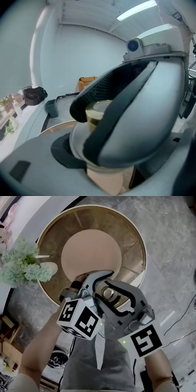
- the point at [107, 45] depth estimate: 2.11 m
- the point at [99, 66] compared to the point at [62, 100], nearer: the point at [62, 100]
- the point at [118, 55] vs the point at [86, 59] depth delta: 0.45 m
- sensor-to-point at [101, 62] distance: 2.27 m
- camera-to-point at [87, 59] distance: 2.03 m
